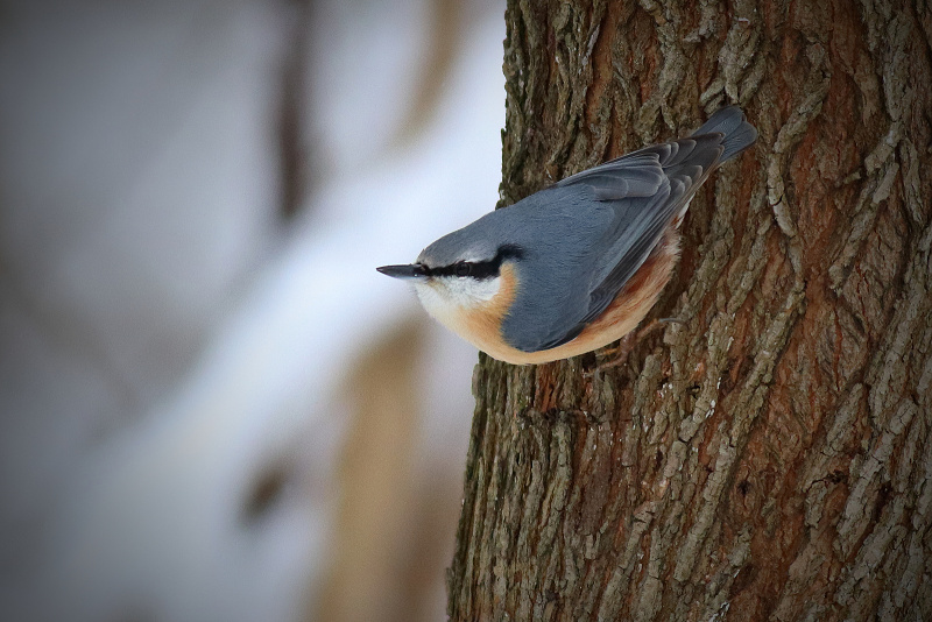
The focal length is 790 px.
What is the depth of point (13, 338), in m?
0.314
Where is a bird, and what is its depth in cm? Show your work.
Pixel: (572, 252)
Edge pixels: (446, 325), (754, 140)
Apparent size = sqrt((754 - 446)**2 + (325 - 140)**2) = 359 px
Real size ~ 10.7 cm
Depth = focal length * real size / apparent size = 790 * 10.7 / 359 = 23.5 cm
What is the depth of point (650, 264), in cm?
23.7
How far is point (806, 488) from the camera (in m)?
0.225
